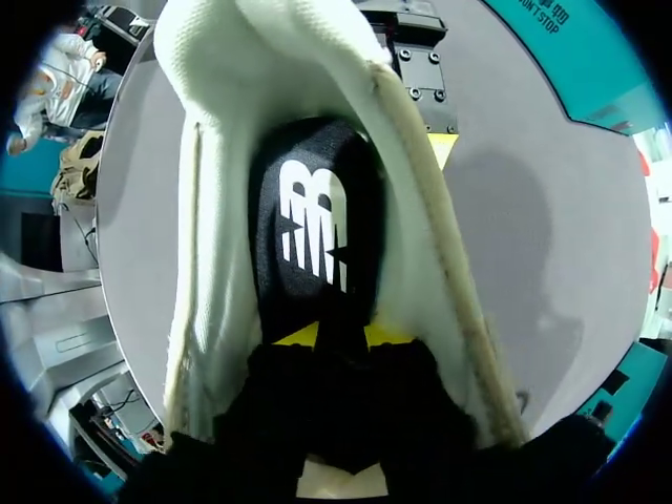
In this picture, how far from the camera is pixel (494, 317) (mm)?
121 mm

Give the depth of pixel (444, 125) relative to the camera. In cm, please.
7 cm

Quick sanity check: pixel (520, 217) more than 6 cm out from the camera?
yep

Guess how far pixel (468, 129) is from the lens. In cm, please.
12 cm

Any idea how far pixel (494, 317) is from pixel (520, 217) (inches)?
3 in

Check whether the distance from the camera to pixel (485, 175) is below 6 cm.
nope

